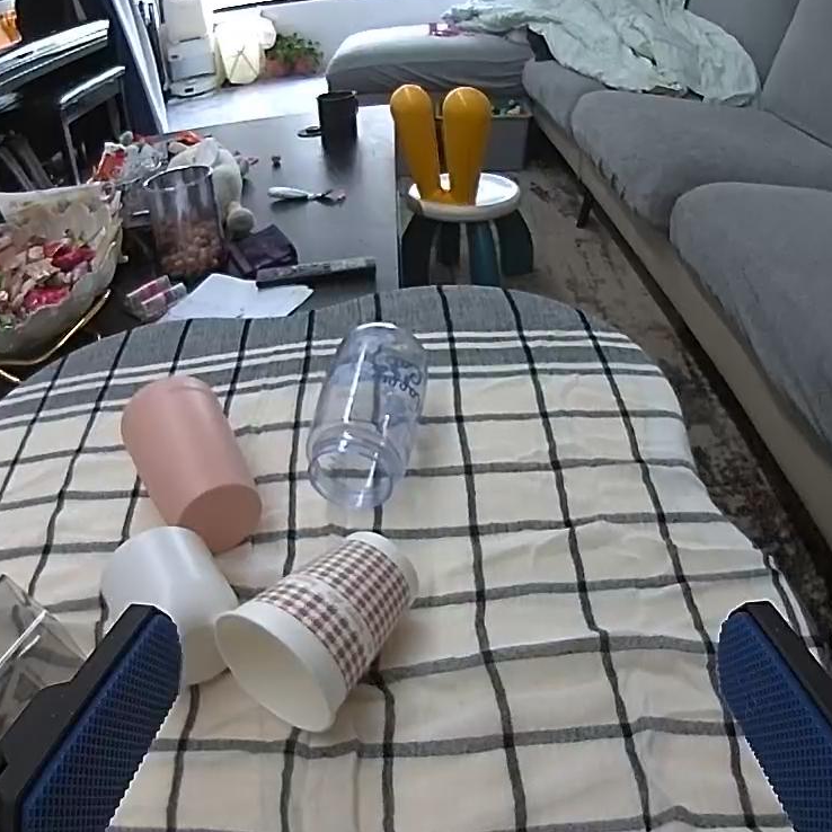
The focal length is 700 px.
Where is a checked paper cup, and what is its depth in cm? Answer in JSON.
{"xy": [298, 642], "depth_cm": 28.3}
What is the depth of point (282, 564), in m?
0.399
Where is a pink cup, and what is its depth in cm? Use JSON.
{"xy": [178, 439], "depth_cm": 40.0}
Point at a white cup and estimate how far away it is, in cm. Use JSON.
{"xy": [166, 566], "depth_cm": 32.2}
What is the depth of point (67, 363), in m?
0.580
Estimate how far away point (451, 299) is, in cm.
62.6
